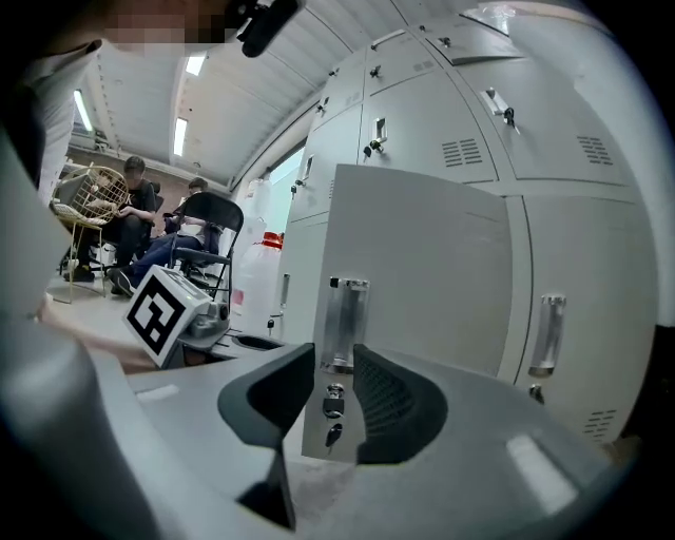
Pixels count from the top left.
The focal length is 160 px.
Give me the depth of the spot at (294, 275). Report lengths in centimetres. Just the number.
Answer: 45.8
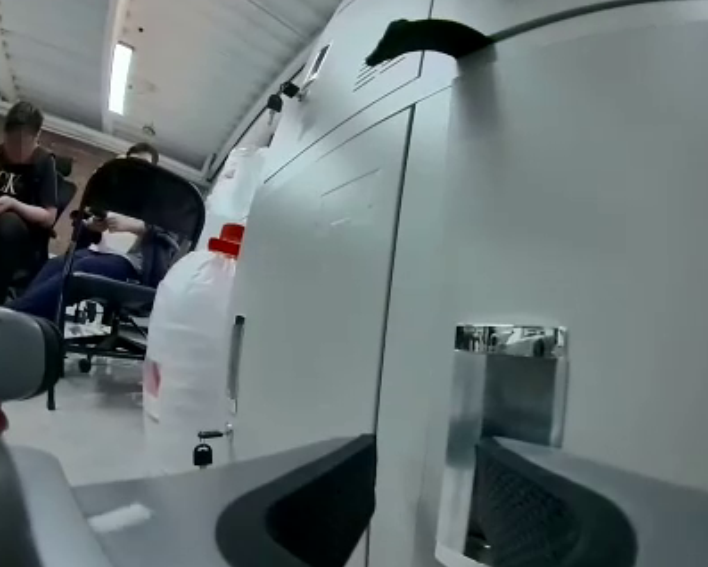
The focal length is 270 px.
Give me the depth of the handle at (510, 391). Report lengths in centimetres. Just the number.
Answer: 7.9
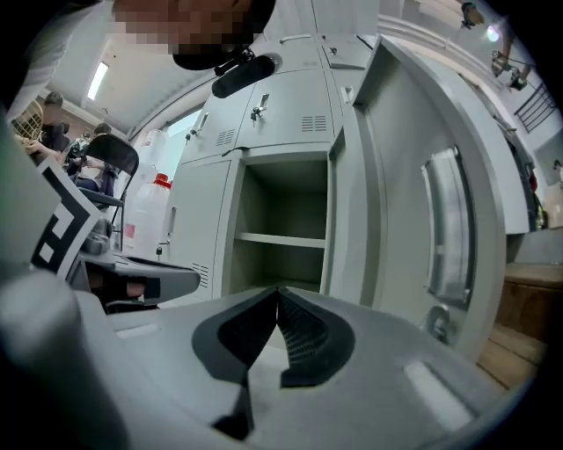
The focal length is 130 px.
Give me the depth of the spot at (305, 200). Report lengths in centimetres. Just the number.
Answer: 65.9
